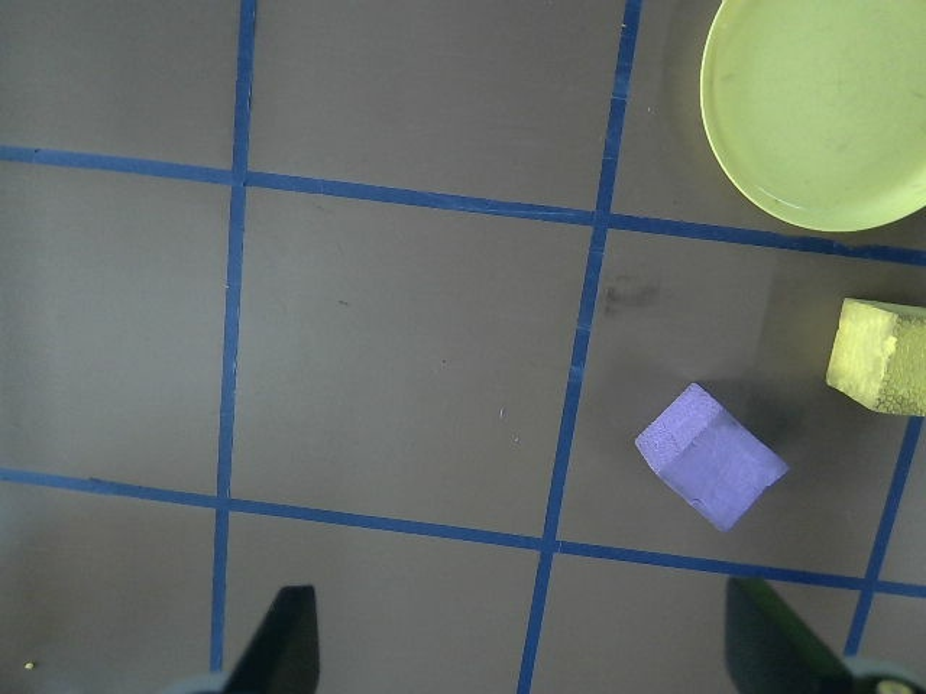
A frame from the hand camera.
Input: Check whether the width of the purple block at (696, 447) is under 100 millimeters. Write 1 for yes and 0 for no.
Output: 1
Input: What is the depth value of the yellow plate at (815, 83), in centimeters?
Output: I'd estimate 41.9 centimeters.
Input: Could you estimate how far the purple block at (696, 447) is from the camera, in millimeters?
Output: It's about 414 millimeters away.
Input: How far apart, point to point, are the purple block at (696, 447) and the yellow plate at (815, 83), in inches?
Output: The distance is about 9.5 inches.
